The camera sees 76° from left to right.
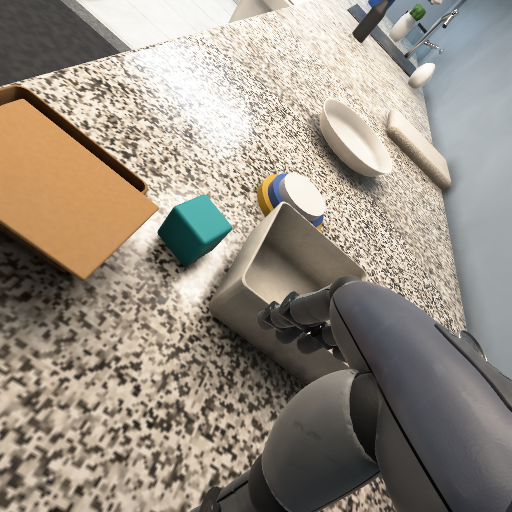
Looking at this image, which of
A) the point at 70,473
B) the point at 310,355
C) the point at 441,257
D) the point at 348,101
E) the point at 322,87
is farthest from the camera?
the point at 348,101

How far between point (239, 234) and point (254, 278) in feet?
0.214

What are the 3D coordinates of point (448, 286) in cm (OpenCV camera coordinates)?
(43.8, 6.9, 73.9)

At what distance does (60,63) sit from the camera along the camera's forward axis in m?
1.634

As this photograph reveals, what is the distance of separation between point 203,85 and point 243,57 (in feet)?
0.727

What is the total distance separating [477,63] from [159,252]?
2054 millimetres

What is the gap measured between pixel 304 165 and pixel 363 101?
0.663 m

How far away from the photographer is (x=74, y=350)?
251 mm

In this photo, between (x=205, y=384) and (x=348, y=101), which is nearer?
(x=205, y=384)

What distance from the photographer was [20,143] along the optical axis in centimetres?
24.8

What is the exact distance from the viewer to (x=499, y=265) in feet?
2.405

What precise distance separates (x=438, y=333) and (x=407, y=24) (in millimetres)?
3128

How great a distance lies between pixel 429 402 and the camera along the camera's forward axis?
74 mm

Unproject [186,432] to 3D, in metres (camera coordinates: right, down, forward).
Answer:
(-0.057, 0.146, 0.268)

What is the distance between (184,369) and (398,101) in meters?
1.583

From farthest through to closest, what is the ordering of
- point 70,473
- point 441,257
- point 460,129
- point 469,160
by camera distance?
point 460,129, point 469,160, point 441,257, point 70,473

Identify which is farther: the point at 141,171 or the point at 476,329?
the point at 476,329

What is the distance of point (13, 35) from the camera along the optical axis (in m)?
1.549

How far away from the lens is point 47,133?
0.872 ft

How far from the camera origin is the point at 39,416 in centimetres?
22.0

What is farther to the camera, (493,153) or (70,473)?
(493,153)

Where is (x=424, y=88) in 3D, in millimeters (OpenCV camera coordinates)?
(1107, -1100, 2133)

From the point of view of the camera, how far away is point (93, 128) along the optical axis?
1.218 ft
